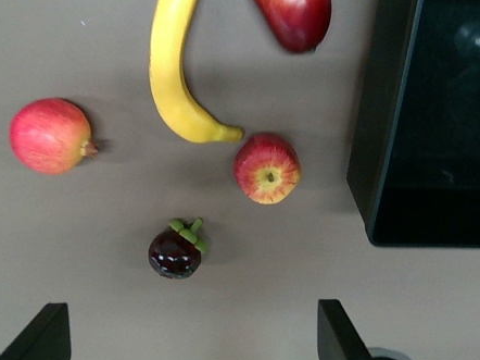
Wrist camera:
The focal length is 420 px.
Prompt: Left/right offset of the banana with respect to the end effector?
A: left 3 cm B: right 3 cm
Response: A

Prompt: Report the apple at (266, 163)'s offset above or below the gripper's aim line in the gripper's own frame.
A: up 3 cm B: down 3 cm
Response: A

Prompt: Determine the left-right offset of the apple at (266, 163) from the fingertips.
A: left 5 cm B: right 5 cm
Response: B

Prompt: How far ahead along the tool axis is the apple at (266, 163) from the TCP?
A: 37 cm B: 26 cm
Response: B

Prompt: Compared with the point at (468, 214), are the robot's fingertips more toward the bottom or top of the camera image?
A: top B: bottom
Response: B

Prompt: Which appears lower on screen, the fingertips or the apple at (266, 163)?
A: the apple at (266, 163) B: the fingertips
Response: B

